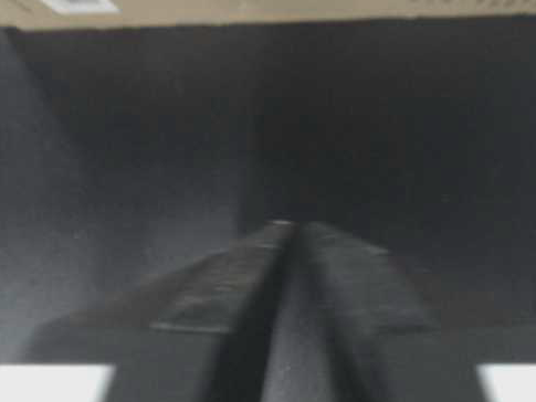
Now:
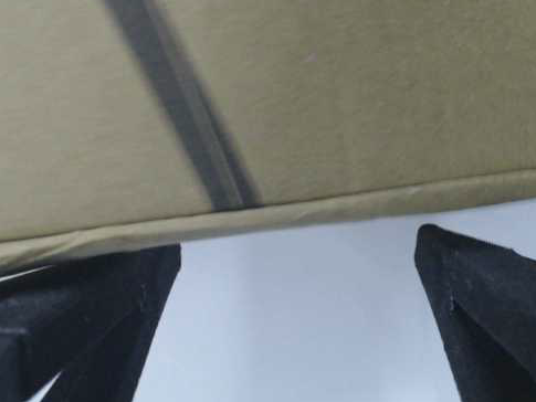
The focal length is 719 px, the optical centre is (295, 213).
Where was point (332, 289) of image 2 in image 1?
out of view
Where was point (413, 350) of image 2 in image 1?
out of view
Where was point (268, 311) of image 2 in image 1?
out of view
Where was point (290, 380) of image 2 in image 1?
out of view
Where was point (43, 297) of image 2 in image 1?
on the gripper
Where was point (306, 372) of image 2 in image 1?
out of view
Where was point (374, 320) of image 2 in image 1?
out of view
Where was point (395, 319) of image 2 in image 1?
out of view
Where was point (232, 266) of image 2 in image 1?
out of view
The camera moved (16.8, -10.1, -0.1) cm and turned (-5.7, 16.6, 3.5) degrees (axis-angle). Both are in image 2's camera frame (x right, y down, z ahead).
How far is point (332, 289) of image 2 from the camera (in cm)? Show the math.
Match in image 1: out of view, so can't triangulate
Depth by eye: about 29.1 cm
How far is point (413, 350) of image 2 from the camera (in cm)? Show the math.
Match in image 1: out of view, so can't triangulate
Depth by eye: about 30.1 cm
